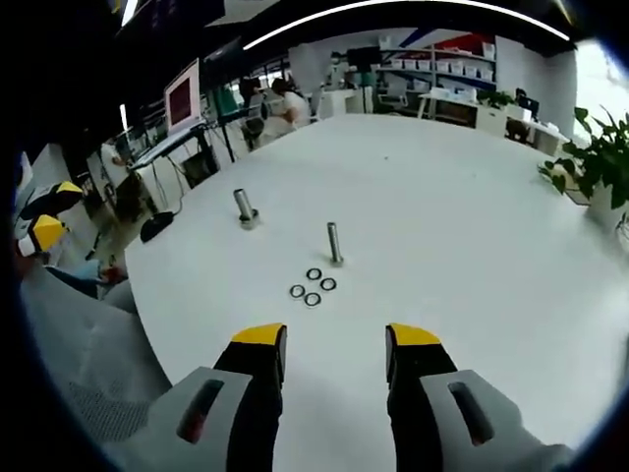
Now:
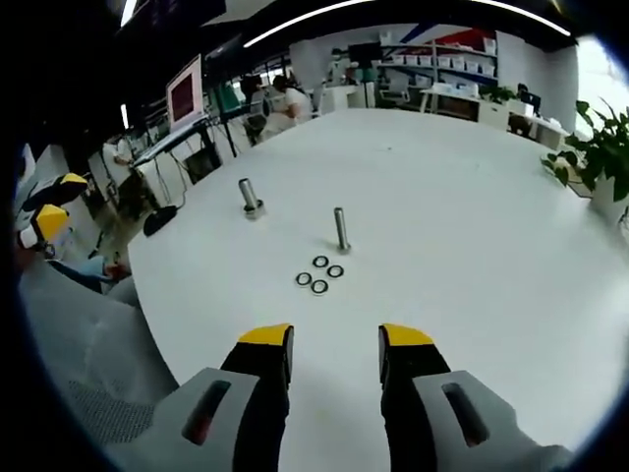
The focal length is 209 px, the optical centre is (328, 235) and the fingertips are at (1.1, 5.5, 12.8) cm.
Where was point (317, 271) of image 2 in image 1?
[311, 284]
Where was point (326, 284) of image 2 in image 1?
[319, 297]
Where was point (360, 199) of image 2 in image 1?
[356, 207]
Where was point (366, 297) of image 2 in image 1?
[359, 309]
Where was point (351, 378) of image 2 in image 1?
[349, 386]
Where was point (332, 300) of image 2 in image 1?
[326, 312]
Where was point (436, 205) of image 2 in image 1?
[432, 216]
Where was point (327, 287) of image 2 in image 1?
[320, 300]
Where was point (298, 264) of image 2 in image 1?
[292, 275]
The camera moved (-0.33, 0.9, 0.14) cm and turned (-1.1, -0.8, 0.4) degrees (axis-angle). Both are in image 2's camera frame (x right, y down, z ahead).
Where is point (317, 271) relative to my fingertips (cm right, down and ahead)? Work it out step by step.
Match in image 1: (311, 284)
Lens distortion: small
Corrected for the turn = (311, 284) rotated by (1.1, 0.8, -0.4) degrees = (314, 280)
Shift in y = 280 − 271 = 9 px, too small to triangulate
Estimated depth ≈ 22.3 cm
Right of the camera ≈ -1.2 cm
Down from the camera ≈ 4.0 cm
Offset = (right, down, depth) − fingertips = (-1.2, 4.0, 22.3) − (1.1, 5.5, 12.8) = (-2.3, -1.5, 9.5) cm
Between the fingers? no
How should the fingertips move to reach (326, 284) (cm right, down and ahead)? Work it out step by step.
Match in image 1: (319, 297)
Lens distortion: small
Corrected for the turn = (319, 297) rotated by (1.1, 0.8, -0.4) degrees = (322, 293)
Shift in y = 293 − 284 = 9 px, too small to triangulate
Estimated depth ≈ 20.8 cm
Right of the camera = (x − centre x) × depth ÷ focal length = (326 − 328) × 20.8 ÷ 209 = -0.2 cm
Down from the camera = (y − centre y) × depth ÷ focal length = (284 − 235) × 20.8 ÷ 209 = 4.9 cm
Offset = (right, down, depth) − fingertips = (-0.2, 4.9, 20.8) − (1.1, 5.5, 12.8) = (-1.3, -0.6, 8.0) cm
Between the fingers? no
